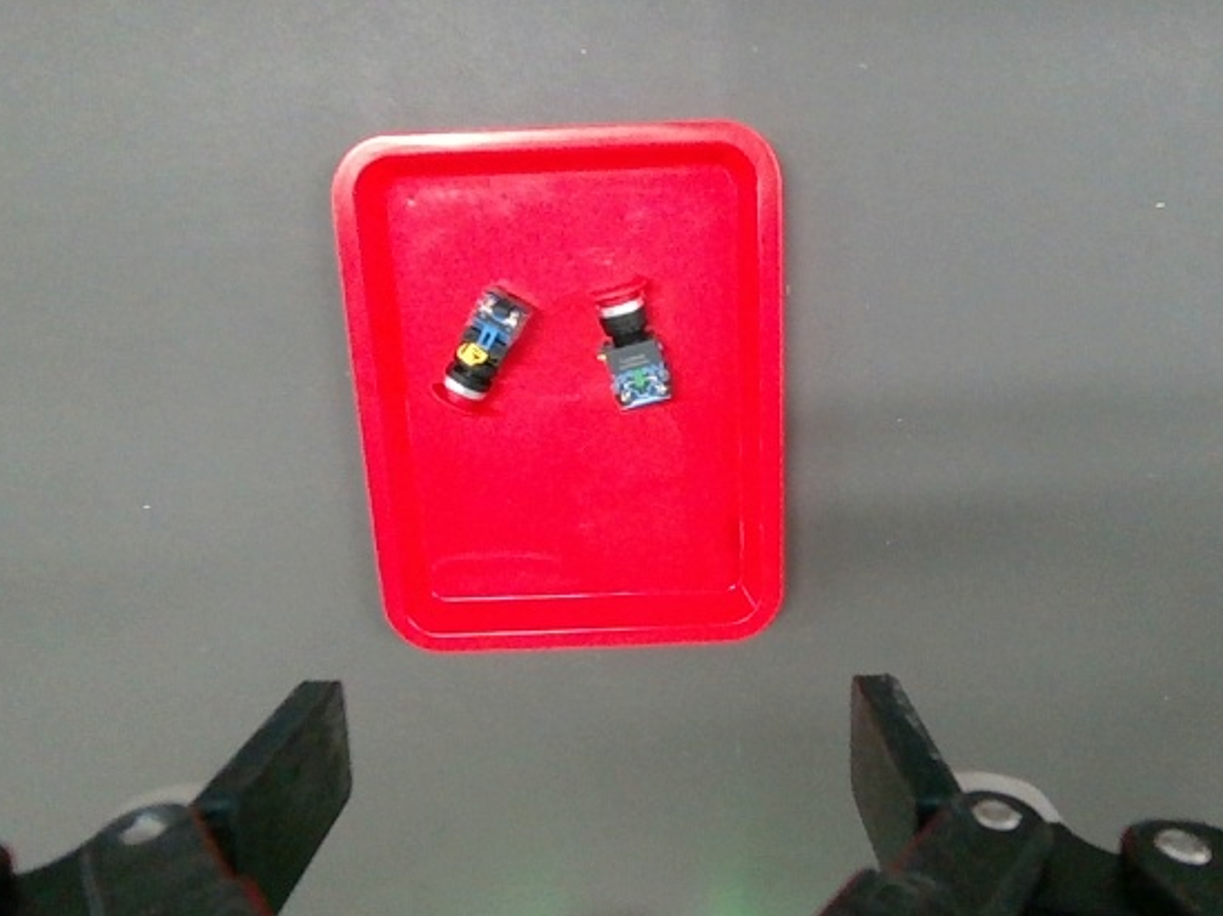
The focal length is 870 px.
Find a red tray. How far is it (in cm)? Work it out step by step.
Position in the image: (549, 515)
Opposite edges: (554, 130), (576, 644)
Size in the image = √((576 − 554)² + (644 − 130)²) = 514 px
Real size ≈ 33.1 cm
Distance from the camera = focal length × real size ÷ size in the image = 870 × 33.1 ÷ 514 = 56.0 cm
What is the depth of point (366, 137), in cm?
52.5
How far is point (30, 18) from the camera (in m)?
0.507
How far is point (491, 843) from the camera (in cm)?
65.0
